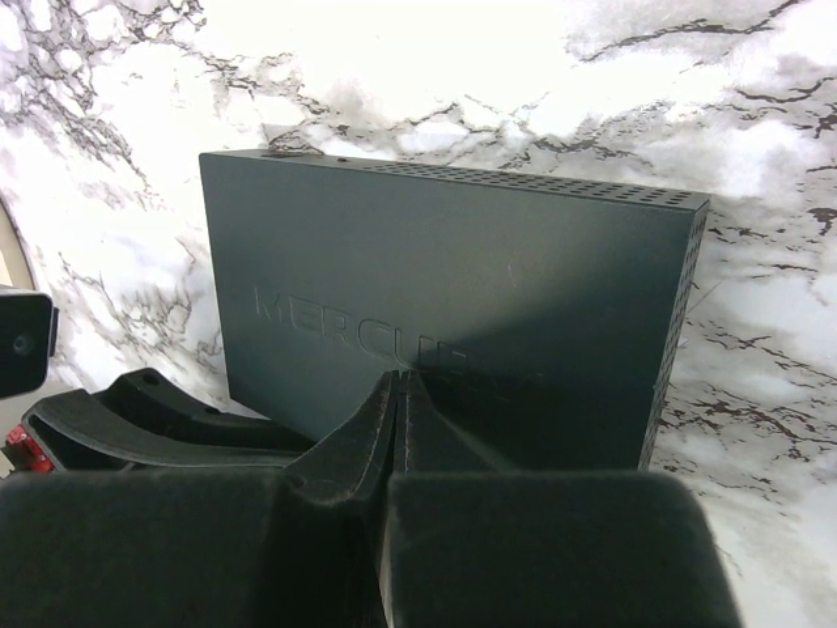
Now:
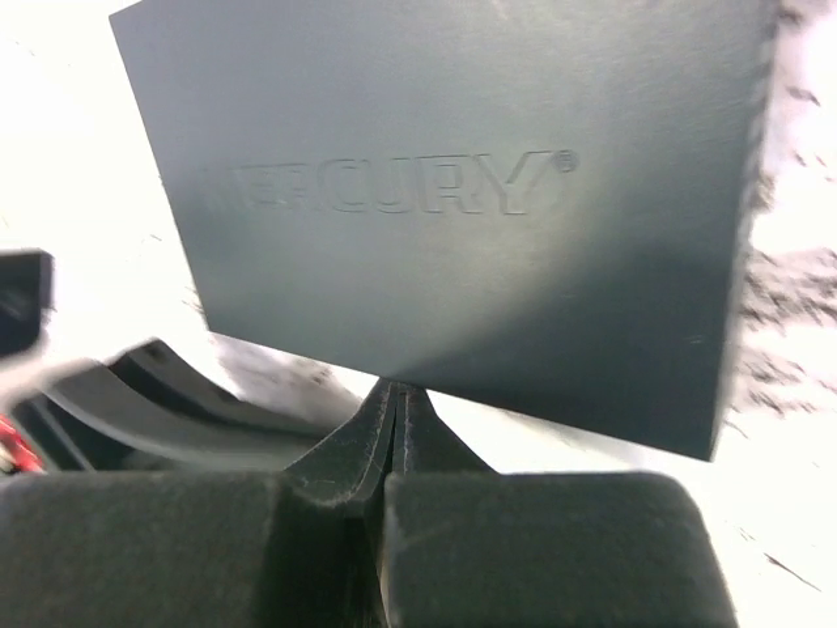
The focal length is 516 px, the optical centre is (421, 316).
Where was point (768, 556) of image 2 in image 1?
hidden
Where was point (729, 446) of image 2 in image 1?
hidden
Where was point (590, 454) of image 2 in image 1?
hidden
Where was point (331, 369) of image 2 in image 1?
hidden
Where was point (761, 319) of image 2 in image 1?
[668, 427]
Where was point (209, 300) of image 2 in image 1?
[232, 372]
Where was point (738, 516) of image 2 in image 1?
hidden
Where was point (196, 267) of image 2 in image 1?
[225, 345]
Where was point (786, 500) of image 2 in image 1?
hidden
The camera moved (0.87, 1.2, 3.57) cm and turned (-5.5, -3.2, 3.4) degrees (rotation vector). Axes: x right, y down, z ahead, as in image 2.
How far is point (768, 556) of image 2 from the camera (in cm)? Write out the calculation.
Same point in image 1: hidden, so can't triangulate
Depth by eye ≈ 11.9 cm
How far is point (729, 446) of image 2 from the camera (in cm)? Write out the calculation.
Same point in image 1: hidden, so can't triangulate
Depth by eye ≈ 11.4 cm
